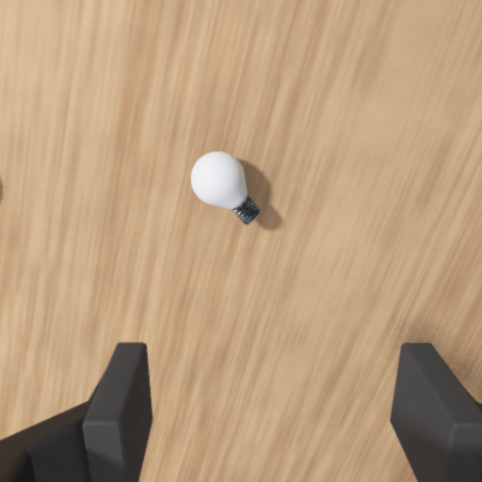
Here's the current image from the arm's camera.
What forward advance puts the fingertips level with the bulb @ (224, 184) (cm)? Format: JSON -> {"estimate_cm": 13.9}
tcp to the surface at (421, 243) along the approach axis, how far
(Unit: cm) Format: JSON -> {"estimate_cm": 17.4}
How far should the fingers shift up or down, in the wrist frame, to be in line with the bulb @ (224, 184) (cm)? Format: JSON Count up as positive. -> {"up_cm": 1.8}
In this wrist-cam shot, is the surface at (24, 409) right of the fingers? Format: JSON -> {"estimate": false}
